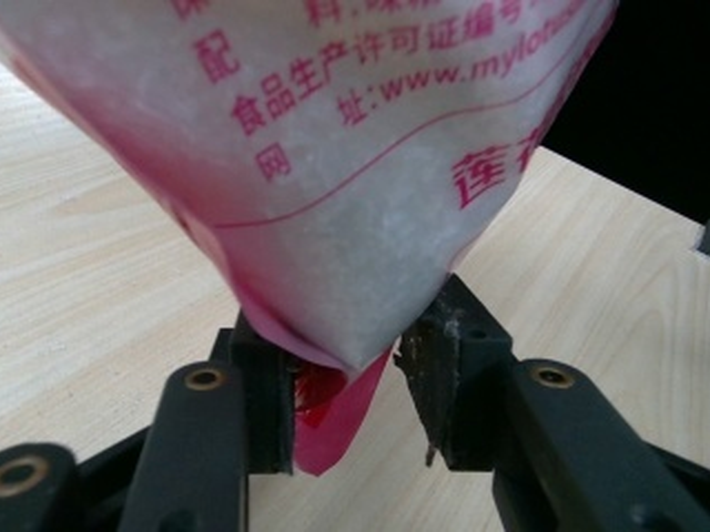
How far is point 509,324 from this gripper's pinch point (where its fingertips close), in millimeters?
94

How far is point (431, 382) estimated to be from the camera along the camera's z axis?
0.085 meters

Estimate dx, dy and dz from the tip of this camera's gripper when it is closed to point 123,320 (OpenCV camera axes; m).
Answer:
(-0.069, 0.010, 0.024)

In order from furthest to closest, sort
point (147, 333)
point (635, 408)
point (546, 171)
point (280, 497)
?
point (546, 171), point (635, 408), point (147, 333), point (280, 497)

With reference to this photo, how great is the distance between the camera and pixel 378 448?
0.430 ft

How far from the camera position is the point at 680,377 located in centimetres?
19.1

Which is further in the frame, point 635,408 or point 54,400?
point 635,408

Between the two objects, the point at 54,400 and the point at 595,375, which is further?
the point at 595,375

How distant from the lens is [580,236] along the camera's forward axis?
255 millimetres

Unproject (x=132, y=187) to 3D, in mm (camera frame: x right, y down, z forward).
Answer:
(-89, -31, 184)

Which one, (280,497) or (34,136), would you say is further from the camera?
(34,136)

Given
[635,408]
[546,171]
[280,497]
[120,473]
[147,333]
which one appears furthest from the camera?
[546,171]

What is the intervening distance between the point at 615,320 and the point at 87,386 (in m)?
0.197

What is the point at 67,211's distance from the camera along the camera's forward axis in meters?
0.164

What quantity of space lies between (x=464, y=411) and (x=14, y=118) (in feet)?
0.732

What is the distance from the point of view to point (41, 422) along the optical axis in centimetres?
10.9

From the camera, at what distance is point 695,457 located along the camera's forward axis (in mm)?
161

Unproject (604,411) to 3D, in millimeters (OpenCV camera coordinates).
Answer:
(33, 19, 66)

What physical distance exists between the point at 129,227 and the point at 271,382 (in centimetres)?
12.1

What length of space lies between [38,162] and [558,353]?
0.695 ft

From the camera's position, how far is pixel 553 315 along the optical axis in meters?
0.198

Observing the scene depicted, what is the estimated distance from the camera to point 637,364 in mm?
190

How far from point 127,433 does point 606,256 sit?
228mm

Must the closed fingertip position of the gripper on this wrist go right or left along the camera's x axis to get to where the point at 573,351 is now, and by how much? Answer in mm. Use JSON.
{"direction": "right", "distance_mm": 80}

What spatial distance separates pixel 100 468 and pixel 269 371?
2.6 cm

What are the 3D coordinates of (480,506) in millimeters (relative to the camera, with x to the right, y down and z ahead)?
(32, 62, 128)

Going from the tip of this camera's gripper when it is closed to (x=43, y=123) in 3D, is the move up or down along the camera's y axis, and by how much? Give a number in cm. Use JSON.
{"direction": "up", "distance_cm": 7.0}
